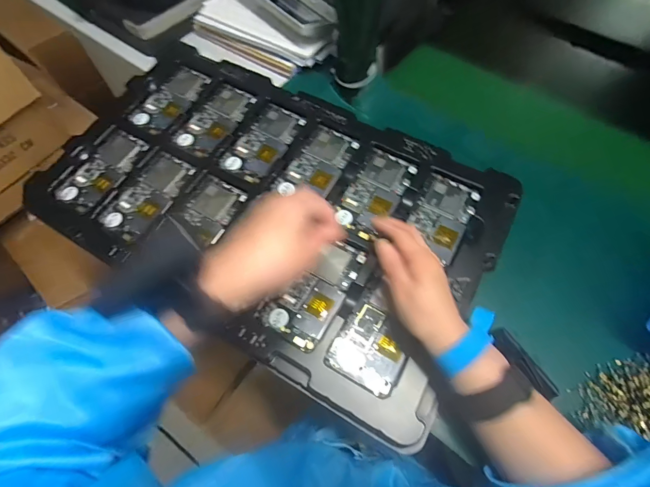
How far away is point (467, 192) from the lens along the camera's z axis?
1.400 ft

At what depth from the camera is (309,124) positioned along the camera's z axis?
475 millimetres

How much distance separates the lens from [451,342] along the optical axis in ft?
0.949

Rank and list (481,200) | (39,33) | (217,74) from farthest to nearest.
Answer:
(39,33) > (217,74) > (481,200)

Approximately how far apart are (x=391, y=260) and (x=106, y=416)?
0.239 m

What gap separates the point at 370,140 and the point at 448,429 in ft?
1.145

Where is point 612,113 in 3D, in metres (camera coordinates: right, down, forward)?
(0.581, -0.264, 0.695)

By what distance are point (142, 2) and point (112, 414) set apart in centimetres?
65.1

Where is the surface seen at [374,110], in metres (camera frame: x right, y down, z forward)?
(0.071, -0.192, 0.495)

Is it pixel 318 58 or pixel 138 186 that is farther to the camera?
pixel 318 58

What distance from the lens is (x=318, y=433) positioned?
443mm

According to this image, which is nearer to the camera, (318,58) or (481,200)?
(481,200)

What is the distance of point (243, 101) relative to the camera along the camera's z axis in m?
0.496

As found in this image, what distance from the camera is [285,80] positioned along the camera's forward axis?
528mm

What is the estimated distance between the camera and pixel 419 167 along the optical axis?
44.3cm

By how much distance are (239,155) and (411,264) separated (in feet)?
0.917

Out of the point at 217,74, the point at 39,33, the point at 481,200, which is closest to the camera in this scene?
the point at 481,200

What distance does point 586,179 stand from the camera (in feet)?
1.636

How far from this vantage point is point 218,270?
23.9 cm

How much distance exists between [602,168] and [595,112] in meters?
0.367

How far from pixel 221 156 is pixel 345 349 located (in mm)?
296

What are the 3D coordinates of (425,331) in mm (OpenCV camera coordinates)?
(85, 74, 289)

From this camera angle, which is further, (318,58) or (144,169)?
(318,58)
